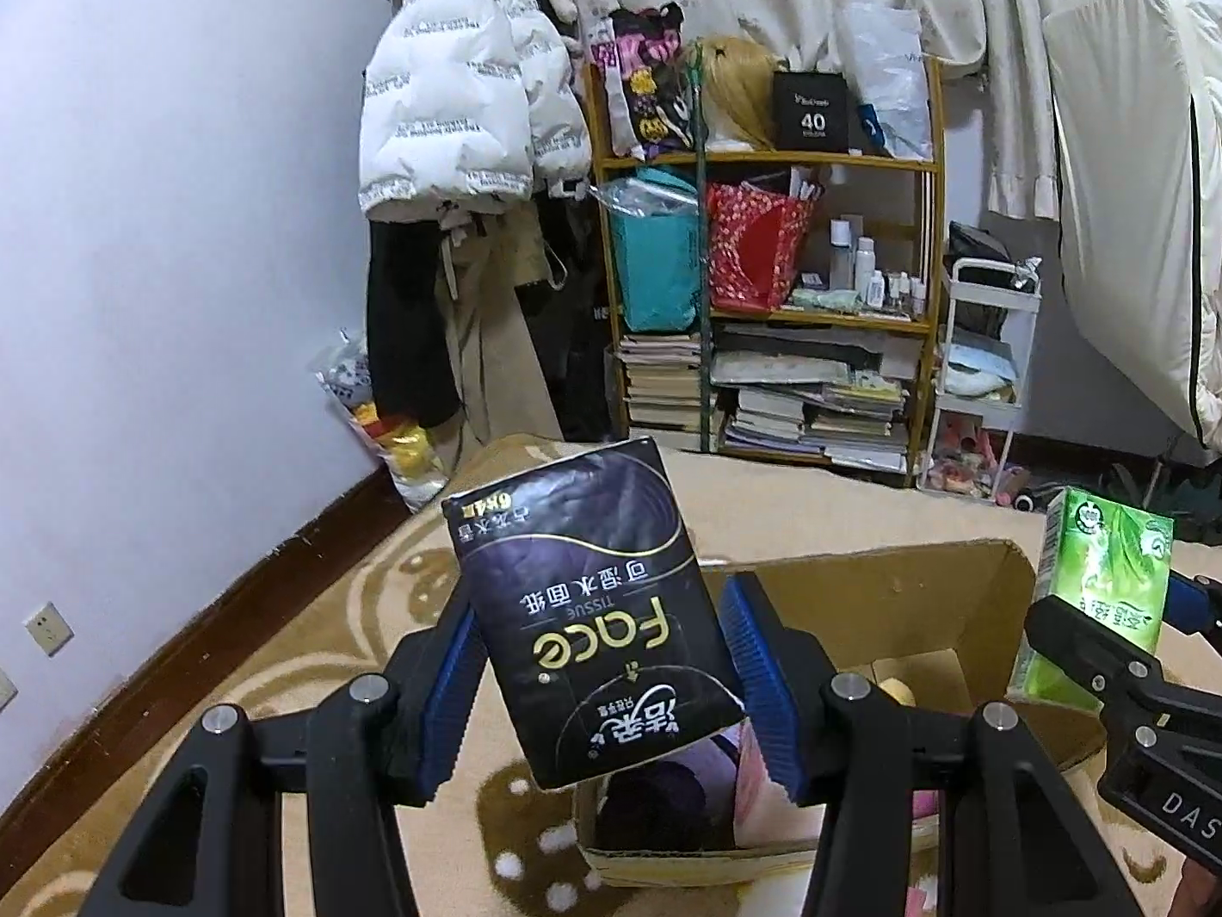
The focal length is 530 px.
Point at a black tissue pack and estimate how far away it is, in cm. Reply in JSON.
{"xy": [595, 610], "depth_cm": 9.5}
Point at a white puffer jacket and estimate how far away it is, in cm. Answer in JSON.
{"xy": [470, 106], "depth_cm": 69.8}
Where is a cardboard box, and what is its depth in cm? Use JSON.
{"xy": [934, 618], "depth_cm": 27.8}
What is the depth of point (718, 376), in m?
1.126
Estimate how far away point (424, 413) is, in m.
1.100
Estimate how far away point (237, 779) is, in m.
0.048
